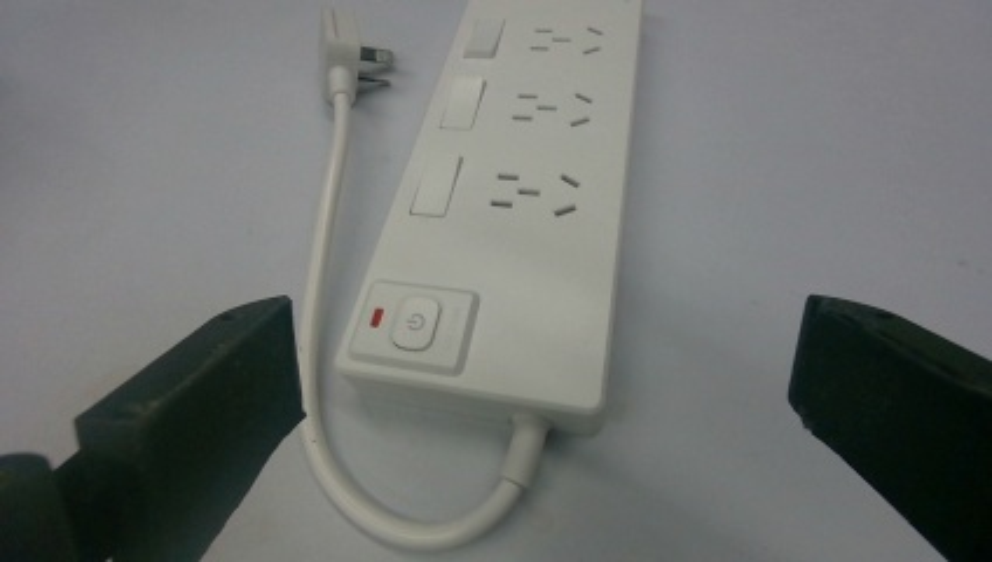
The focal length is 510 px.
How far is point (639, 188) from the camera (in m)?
0.213
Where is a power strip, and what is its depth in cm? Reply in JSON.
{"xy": [480, 329], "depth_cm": 16.2}
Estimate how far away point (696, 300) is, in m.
0.185
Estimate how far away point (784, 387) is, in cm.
16.6
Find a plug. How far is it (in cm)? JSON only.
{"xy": [352, 62], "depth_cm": 23.8}
